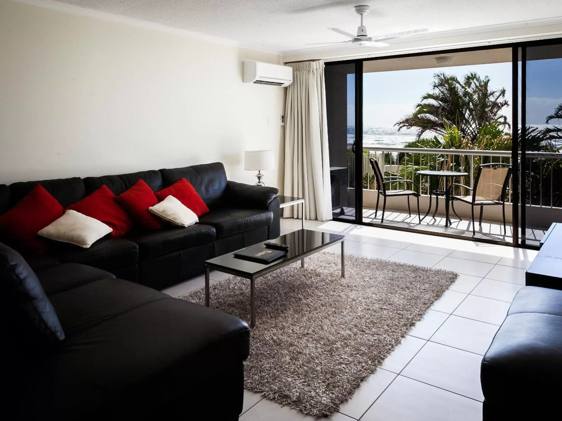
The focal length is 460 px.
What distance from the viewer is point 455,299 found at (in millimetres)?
3607

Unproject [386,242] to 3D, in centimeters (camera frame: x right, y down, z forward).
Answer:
(124, 38, 543)

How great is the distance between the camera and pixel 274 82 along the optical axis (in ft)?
20.5

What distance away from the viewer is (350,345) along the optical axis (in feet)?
9.29

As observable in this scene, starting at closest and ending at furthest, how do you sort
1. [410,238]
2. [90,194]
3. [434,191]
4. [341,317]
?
[341,317] → [90,194] → [410,238] → [434,191]

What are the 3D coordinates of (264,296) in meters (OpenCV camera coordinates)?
(-0.13, 0.68, 3.68)

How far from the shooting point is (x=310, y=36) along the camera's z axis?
17.7 feet

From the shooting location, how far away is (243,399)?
2.33m

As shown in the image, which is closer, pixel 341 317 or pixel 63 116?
pixel 341 317

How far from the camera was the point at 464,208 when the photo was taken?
22.9 ft

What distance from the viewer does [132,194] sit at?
4.13m

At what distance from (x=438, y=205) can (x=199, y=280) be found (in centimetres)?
442

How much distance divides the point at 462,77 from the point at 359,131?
9.48 ft

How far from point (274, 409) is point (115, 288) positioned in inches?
43.4

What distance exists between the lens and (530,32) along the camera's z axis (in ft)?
15.8

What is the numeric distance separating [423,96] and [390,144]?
3.43 feet

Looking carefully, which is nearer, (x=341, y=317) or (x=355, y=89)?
(x=341, y=317)

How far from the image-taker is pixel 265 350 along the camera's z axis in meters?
2.80

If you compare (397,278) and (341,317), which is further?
(397,278)

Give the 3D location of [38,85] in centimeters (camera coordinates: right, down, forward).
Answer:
(-204, -105, 390)

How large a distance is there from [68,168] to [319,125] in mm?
3465

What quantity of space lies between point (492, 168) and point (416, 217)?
4.24 feet

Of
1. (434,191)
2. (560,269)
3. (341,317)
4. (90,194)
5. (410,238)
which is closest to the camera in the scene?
(560,269)
